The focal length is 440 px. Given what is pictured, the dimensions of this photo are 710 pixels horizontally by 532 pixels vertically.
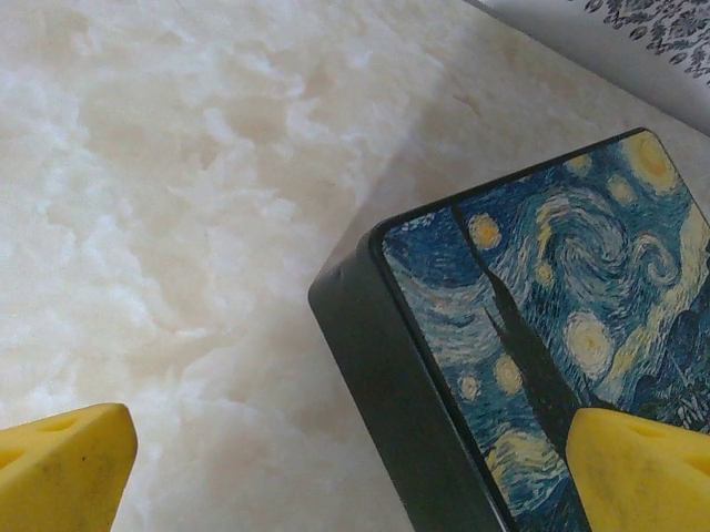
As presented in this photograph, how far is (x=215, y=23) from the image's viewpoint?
0.28 meters

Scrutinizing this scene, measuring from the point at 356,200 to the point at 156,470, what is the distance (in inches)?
7.22

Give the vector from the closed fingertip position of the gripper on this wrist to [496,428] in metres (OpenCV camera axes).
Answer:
(0.058, 0.028, 0.077)

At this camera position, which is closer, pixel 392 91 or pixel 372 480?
pixel 372 480

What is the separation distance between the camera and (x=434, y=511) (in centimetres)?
20.3

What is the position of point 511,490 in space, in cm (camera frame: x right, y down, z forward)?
(6.3, 8.5, 16.5)

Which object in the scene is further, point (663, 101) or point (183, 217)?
point (663, 101)

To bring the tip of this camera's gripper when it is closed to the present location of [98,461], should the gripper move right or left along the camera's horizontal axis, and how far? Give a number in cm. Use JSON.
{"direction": "left", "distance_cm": 4.9}

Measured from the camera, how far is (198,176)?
0.791 feet

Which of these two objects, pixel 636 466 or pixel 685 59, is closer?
pixel 636 466

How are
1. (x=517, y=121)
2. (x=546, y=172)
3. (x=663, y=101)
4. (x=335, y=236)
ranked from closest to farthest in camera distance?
1. (x=546, y=172)
2. (x=335, y=236)
3. (x=517, y=121)
4. (x=663, y=101)

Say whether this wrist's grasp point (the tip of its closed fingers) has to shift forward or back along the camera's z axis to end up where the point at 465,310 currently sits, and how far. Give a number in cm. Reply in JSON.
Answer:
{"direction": "forward", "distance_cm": 8.7}

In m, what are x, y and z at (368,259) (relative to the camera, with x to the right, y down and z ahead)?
(0.008, -0.004, 0.172)

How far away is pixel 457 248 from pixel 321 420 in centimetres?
11.5

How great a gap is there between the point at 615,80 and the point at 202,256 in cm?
47.0

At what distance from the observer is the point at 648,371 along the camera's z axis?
216mm

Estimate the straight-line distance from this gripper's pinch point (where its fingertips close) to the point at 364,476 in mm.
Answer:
156

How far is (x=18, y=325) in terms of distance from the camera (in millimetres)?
189

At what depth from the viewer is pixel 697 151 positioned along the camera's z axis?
48.1 centimetres

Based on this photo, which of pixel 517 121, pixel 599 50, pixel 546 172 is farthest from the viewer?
pixel 599 50

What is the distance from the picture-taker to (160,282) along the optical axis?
0.22 meters

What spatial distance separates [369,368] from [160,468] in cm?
10.5

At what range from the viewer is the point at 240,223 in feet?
0.80

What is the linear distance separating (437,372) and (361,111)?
0.664 ft

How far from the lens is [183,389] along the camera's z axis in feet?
0.68

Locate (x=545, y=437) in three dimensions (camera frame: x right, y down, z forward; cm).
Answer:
(8.2, 6.9, 17.9)

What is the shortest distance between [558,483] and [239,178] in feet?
0.71
